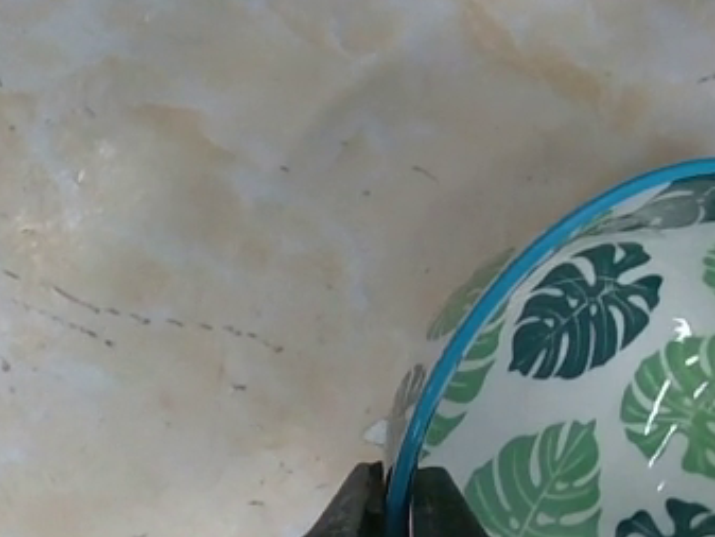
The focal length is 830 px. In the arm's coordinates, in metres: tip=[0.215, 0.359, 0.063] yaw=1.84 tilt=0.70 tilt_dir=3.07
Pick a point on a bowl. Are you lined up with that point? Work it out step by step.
Bowl: pixel (650, 395)
Spot straight below the gripper: (348, 407)
Offset right in the picture ≈ 0.062 m
Offset up in the picture ≈ 0.006 m
Picture right, in the arm's axes = (cos(yaw), sin(yaw)) = (cos(1.84), sin(1.84)) = (-0.266, 0.964)
Picture up, in the arm's axes = (-sin(yaw), cos(yaw)) = (-0.964, -0.266)
Move = offset right × picture right + offset up × picture up = 0.062 × (-0.266, 0.964) + 0.006 × (-0.964, -0.266) = (-0.022, 0.058) m
Target = tip + move = (0.215, 0.359) + (-0.022, 0.058) = (0.193, 0.417) m
Distance to move = √((-0.022)² + 0.058²) = 0.062 m
Lined up (within 0.02 m)? 0.062 ≥ 0.02, so no
